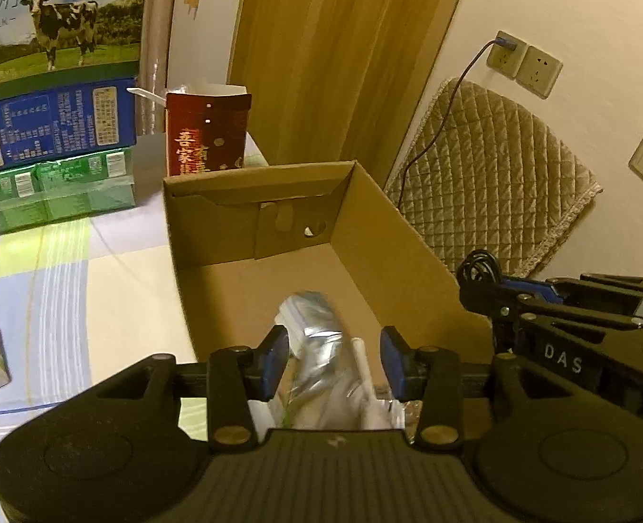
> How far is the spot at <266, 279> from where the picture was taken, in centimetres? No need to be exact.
approximately 41 cm
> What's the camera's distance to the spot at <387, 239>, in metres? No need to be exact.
approximately 0.36 m
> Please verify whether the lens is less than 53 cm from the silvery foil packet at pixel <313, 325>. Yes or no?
yes
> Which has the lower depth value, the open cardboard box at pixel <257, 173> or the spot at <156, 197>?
the open cardboard box at pixel <257, 173>
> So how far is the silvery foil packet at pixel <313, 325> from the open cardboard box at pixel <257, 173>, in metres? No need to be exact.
approximately 0.15 m
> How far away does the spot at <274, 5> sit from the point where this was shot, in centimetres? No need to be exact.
approximately 49 cm
